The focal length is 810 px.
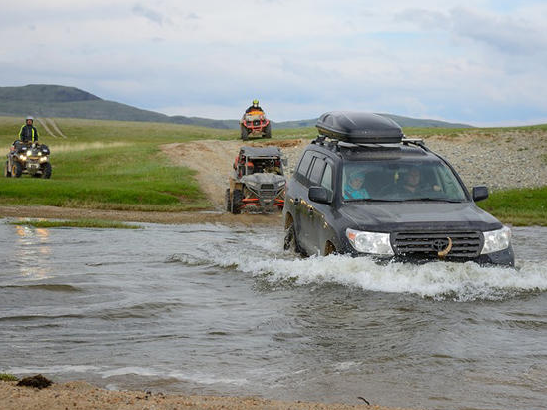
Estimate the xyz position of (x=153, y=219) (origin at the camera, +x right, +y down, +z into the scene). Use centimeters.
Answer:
(-313, 39, 2098)

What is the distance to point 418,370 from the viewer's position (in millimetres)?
6553

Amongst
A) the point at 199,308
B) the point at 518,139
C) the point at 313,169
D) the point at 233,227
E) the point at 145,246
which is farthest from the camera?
the point at 518,139

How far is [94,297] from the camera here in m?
9.84

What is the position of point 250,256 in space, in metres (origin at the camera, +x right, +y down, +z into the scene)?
(-0.40, 0.88, 13.67)

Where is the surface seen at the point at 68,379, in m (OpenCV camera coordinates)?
(-1.58, 1.35, 6.21)

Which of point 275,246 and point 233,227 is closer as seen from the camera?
point 275,246

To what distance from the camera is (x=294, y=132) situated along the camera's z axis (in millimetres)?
57927

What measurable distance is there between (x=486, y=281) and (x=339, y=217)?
186 centimetres

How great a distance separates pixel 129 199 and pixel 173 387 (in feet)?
64.6

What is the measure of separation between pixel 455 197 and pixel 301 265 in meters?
2.18

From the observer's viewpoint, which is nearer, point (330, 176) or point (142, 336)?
point (142, 336)

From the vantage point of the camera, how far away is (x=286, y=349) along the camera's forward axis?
284 inches

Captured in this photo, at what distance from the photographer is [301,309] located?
8.98 m

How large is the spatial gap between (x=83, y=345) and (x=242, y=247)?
332 inches

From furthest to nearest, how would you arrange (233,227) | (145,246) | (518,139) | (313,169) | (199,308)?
(518,139)
(233,227)
(145,246)
(313,169)
(199,308)

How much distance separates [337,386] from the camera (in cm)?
607

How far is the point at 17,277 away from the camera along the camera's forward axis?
11.1m

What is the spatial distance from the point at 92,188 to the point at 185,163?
483 inches

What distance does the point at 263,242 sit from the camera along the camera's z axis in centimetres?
1665

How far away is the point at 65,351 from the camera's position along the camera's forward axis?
7136 millimetres

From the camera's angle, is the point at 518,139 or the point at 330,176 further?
the point at 518,139

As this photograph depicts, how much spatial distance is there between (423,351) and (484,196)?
3657 mm
